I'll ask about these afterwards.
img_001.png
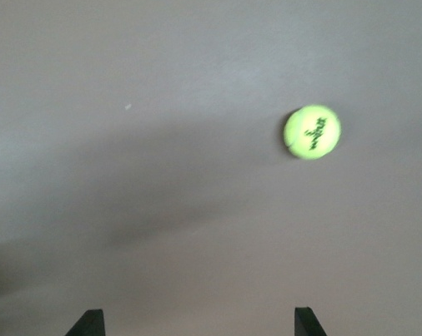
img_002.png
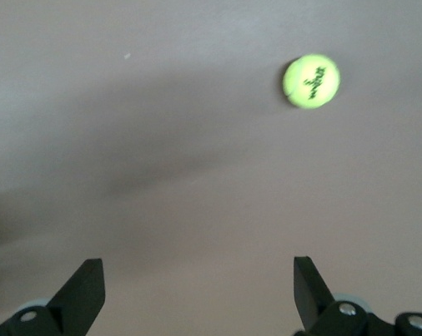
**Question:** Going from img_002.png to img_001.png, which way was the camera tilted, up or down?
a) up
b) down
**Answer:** a) up

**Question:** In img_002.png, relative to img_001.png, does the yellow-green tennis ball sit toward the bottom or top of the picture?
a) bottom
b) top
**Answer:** b) top

